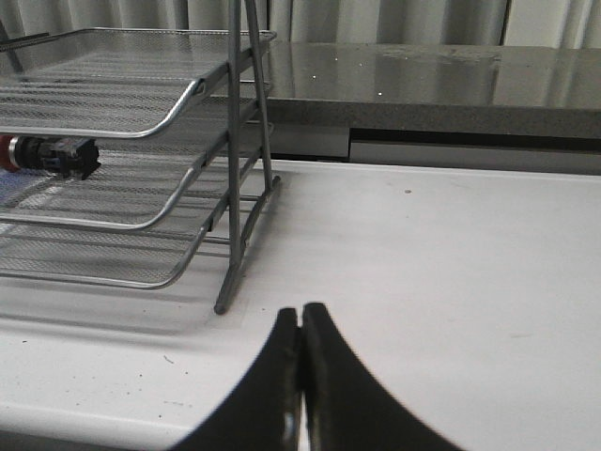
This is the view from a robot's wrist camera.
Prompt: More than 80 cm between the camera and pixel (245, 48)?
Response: No.

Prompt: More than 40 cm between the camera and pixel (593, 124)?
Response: Yes.

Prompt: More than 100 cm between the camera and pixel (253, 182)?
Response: No.

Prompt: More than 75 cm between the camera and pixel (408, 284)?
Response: No.

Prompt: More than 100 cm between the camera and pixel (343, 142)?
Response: No.

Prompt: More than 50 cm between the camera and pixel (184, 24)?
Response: Yes.

